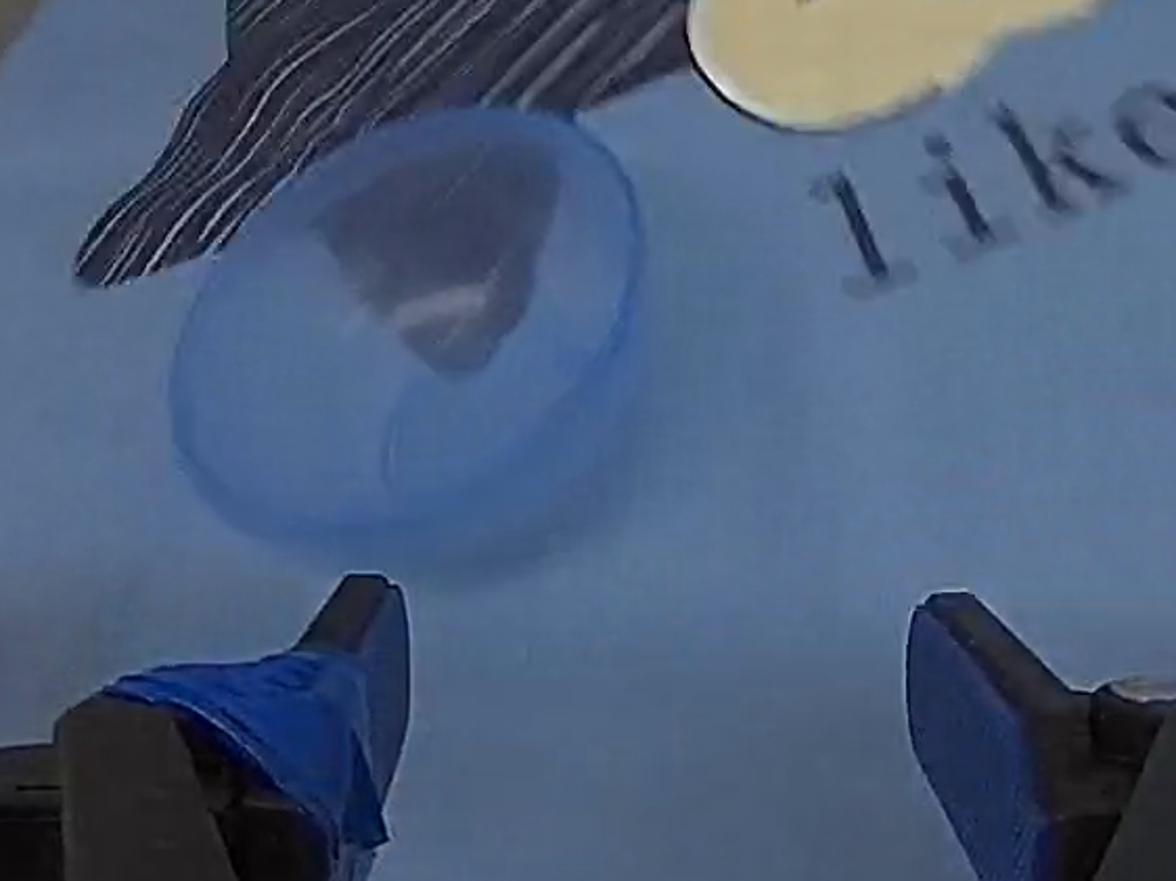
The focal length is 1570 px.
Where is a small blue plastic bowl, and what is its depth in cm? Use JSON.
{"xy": [413, 348], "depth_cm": 34.5}
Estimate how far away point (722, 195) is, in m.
0.35
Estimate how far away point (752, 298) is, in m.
0.33
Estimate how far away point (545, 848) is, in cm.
25.9
